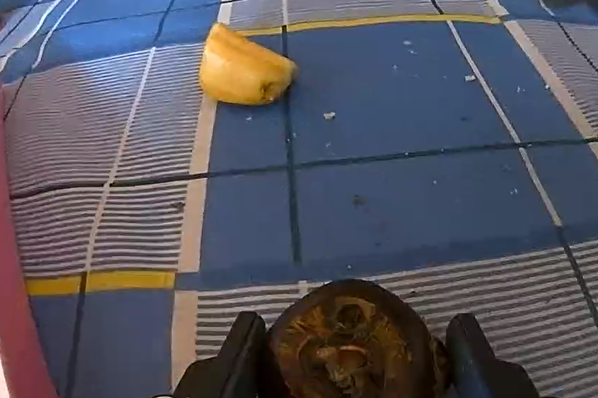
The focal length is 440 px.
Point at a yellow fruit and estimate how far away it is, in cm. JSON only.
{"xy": [241, 70], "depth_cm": 17.5}
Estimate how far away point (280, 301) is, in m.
0.130
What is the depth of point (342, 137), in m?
0.173
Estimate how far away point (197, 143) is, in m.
0.172
